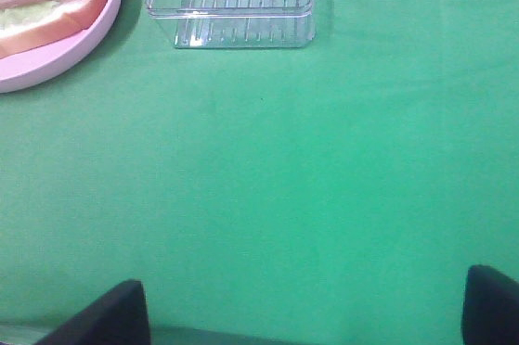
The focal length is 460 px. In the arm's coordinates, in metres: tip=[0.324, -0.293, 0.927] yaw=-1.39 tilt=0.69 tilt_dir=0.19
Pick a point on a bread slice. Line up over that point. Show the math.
Bread slice: pixel (30, 26)
Where the gripper would land: (292, 328)
Offset right in the picture: about -0.222 m
Offset up in the picture: about 0.248 m
Picture right, in the arm's axes = (cos(yaw), sin(yaw)) = (cos(-1.39), sin(-1.39)) = (0.180, -0.984)
Picture up, in the arm's axes = (-sin(yaw), cos(yaw)) = (0.984, 0.180)
Move = offset right * picture right + offset up * picture up = -0.222 * (0.180, -0.984) + 0.248 * (0.984, 0.180) = (0.204, 0.263) m
New position = tip + move = (0.324, -0.293) + (0.204, 0.263) = (0.528, -0.030) m
Distance to move = sqrt(0.204^2 + 0.263^2) = 0.333 m
Lined up before the move (within 0.02 m)? 0.333 >= 0.02, so no
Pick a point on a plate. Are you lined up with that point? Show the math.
Plate: pixel (23, 70)
Where the gripper would land: (292, 328)
Offset right in the picture: about -0.209 m
Offset up in the picture: about 0.196 m
Picture right, in the arm's axes = (cos(yaw), sin(yaw)) = (cos(-1.39), sin(-1.39)) = (0.180, -0.984)
Picture up, in the arm's axes = (-sin(yaw), cos(yaw)) = (0.984, 0.180)
Move = offset right * picture right + offset up * picture up = -0.209 * (0.180, -0.984) + 0.196 * (0.984, 0.180) = (0.155, 0.241) m
New position = tip + move = (0.324, -0.293) + (0.155, 0.241) = (0.479, -0.052) m
Distance to move = sqrt(0.155^2 + 0.241^2) = 0.287 m
Lined up (within 0.02 m)? 0.287 >= 0.02, so no
